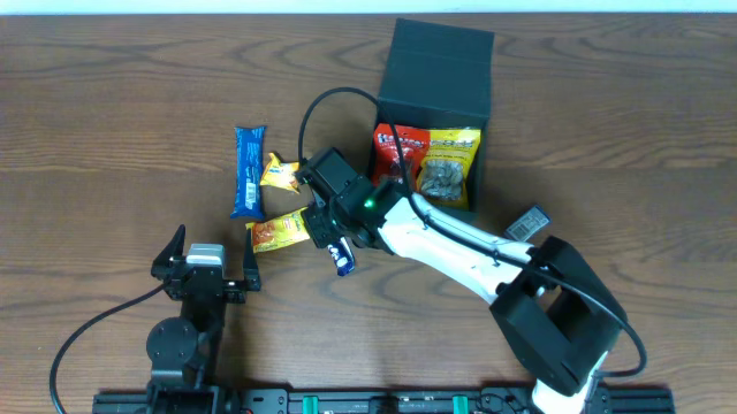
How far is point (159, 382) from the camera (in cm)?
57.6
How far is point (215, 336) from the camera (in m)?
0.680
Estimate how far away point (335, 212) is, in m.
0.731
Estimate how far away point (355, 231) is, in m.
0.617
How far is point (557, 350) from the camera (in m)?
0.456
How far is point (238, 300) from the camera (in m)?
0.730
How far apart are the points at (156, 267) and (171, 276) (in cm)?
2.3
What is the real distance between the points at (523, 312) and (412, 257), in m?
0.172
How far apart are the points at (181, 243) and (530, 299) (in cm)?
50.2
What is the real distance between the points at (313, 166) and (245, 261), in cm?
17.2
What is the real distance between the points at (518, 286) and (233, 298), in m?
0.410
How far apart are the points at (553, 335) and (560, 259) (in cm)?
6.6
